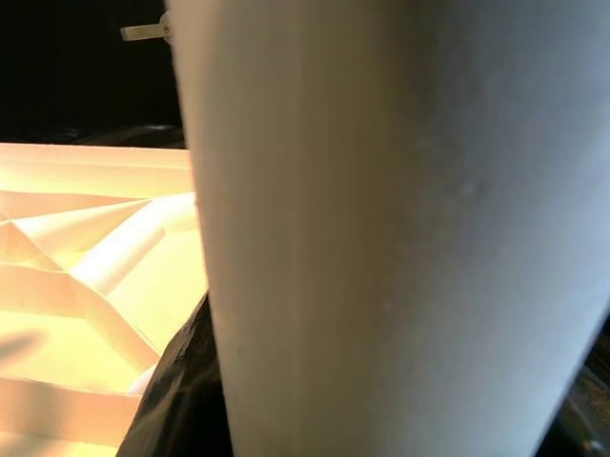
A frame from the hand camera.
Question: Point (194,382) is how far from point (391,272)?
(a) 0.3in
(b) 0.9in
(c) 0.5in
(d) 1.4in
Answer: (d) 1.4in

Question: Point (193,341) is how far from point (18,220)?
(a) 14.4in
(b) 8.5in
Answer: (b) 8.5in

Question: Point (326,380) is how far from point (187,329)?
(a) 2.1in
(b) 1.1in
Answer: (b) 1.1in

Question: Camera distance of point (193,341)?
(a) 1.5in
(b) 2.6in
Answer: (b) 2.6in

